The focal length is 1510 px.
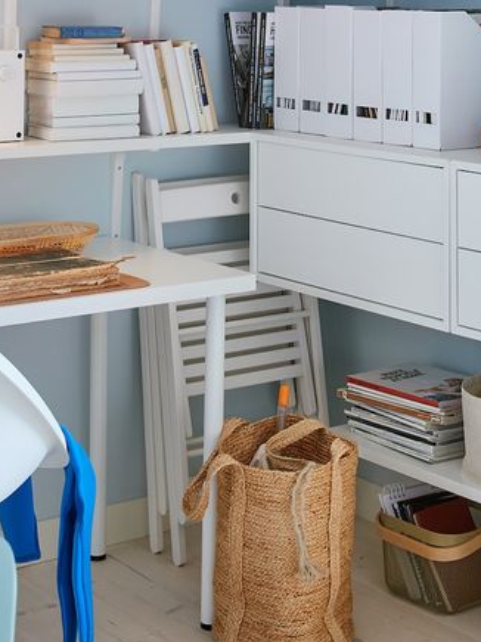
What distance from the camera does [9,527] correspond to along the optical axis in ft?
9.30

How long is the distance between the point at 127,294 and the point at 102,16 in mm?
919

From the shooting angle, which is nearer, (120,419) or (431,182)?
(431,182)

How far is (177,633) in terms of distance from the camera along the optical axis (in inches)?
135

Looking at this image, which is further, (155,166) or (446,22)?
(155,166)

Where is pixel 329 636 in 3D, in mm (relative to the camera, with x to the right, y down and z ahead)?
(190, 665, 3268)

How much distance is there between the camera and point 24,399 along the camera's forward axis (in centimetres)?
243

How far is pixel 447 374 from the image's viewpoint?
12.3 ft

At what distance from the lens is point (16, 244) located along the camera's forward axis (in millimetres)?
3314

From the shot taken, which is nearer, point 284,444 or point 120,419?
point 284,444

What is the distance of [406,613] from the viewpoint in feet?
11.6

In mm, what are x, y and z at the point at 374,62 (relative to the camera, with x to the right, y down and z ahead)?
(309, -598, 3460)

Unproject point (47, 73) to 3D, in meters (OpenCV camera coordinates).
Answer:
(-0.44, -0.57, 3.46)

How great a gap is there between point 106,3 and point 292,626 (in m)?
1.57

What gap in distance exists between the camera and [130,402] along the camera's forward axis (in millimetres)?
3993

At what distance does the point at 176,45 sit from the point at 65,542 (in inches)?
55.4

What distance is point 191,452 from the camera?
3968mm

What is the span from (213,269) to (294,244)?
14.7 inches

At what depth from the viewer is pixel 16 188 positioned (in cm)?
368

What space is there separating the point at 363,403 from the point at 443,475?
1.12ft

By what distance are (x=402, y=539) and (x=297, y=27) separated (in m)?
1.25
